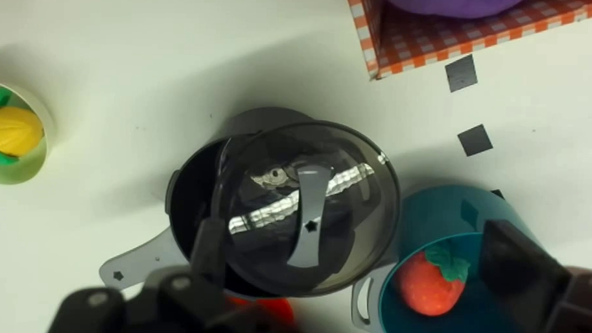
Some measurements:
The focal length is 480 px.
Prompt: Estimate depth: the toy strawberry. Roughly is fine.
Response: Seen from the camera, the toy strawberry lies at a depth of 34 cm.

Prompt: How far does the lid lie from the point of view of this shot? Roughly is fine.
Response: By my estimate, the lid is 28 cm from the camera.

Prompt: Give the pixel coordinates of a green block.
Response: This image doesn't seem to have a green block in it.

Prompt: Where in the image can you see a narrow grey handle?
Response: (311,220)

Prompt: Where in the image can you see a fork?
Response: I can't see the fork here.

